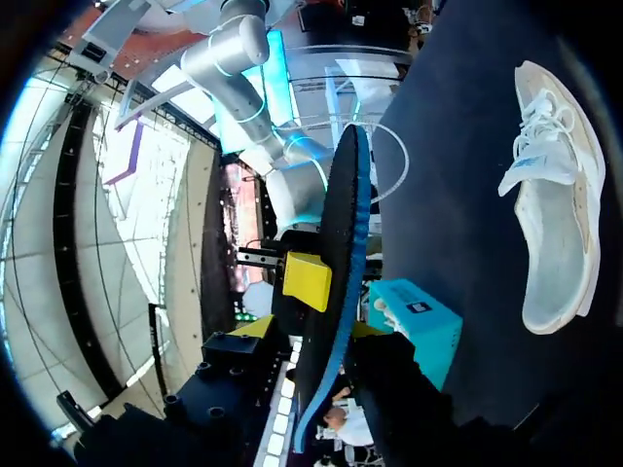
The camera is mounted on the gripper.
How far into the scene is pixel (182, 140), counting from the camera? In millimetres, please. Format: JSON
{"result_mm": 4465}
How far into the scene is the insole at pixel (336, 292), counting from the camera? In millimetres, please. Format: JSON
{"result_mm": 80}
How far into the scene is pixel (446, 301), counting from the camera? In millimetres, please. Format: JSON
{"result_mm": 405}
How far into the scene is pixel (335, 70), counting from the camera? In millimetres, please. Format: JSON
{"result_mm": 1873}
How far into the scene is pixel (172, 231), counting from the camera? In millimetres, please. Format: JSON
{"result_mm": 4771}
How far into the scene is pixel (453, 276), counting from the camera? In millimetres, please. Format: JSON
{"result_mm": 383}
